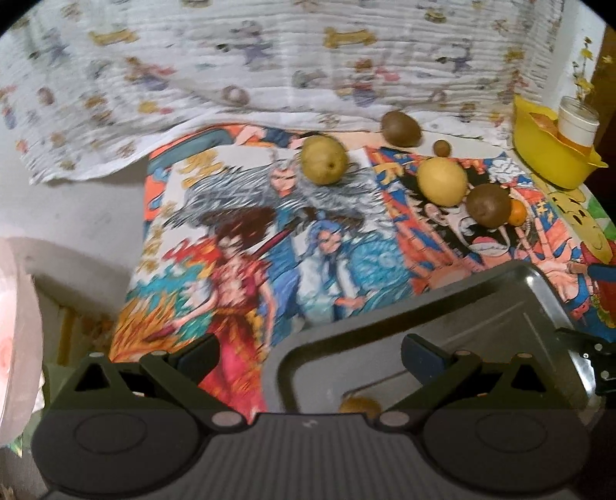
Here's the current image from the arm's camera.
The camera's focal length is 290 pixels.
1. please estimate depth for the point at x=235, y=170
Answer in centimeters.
around 32.3 centimeters
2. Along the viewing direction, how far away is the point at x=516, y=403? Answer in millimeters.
around 53 millimeters
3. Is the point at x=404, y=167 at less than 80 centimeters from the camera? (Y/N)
Y
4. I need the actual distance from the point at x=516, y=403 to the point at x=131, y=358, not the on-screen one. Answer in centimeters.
around 21.8 centimeters
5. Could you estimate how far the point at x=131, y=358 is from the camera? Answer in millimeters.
around 169 millimeters
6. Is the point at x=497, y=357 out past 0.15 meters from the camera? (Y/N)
Y
